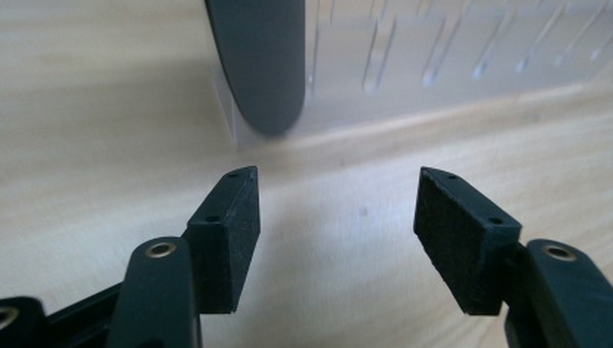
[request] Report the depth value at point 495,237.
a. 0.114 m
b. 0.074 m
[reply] b
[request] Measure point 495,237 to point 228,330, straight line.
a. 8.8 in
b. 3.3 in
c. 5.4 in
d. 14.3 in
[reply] c
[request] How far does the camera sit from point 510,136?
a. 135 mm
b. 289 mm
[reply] b
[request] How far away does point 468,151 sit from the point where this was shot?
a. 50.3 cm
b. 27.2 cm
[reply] b
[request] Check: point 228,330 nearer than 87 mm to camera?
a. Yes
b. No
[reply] b
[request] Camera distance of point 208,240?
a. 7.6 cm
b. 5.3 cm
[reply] a
